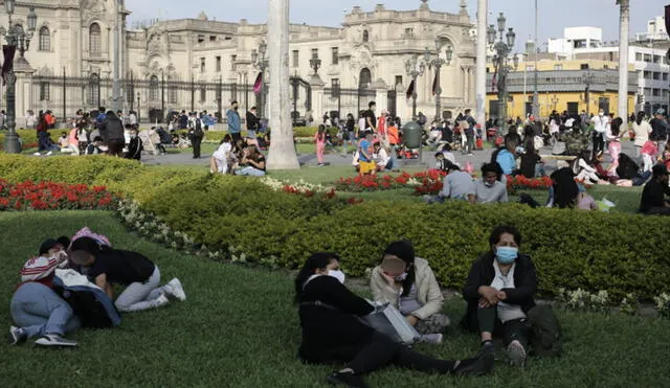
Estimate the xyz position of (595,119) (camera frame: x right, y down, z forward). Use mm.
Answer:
(7974, -2278, 29297)

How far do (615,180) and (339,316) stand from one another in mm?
13360

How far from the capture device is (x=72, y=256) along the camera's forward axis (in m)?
7.67

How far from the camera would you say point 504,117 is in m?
34.1

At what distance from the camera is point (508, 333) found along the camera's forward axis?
265 inches

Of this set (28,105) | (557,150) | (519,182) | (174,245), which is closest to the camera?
(174,245)

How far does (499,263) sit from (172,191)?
6707mm

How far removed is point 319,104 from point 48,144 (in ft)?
64.3

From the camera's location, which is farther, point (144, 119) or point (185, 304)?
point (144, 119)

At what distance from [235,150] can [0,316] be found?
42.9 ft

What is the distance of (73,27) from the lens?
66625mm

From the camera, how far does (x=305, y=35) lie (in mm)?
77438

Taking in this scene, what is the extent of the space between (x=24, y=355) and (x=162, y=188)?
23.2ft

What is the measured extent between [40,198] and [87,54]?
55721 millimetres

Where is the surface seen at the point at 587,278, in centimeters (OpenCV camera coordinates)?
(223, 75, 843)

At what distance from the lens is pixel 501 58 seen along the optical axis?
3494 centimetres

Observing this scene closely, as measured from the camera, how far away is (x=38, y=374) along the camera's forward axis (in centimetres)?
604

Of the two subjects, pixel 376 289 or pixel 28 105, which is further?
pixel 28 105

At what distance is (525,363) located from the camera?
6328mm

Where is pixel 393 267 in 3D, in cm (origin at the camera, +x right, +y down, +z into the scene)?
(42, 53, 692)

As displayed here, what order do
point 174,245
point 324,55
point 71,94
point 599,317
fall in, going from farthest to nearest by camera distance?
point 324,55
point 71,94
point 174,245
point 599,317

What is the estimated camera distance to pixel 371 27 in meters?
71.8
